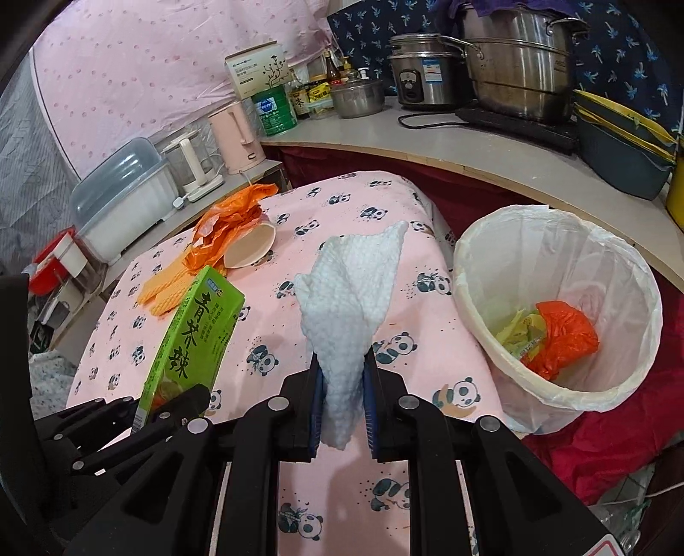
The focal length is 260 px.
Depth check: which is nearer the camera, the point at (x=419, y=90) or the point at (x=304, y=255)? the point at (x=304, y=255)
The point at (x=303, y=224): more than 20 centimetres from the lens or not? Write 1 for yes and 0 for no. 1
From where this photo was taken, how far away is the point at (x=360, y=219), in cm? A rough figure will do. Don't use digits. thirty-five centimetres
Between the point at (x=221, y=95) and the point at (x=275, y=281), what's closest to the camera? the point at (x=275, y=281)
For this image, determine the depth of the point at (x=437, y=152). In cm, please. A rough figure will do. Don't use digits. thirty-nine centimetres
